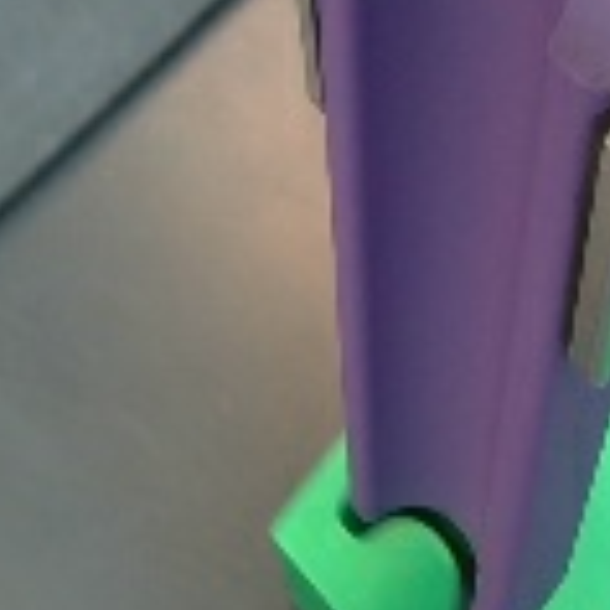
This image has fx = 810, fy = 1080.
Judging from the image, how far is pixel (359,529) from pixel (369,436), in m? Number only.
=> 0.081
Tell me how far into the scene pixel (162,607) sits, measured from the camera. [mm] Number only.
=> 318
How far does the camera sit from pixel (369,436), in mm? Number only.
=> 207
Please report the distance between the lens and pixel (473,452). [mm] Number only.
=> 191
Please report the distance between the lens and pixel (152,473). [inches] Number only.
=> 13.6
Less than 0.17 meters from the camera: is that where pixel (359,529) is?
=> No
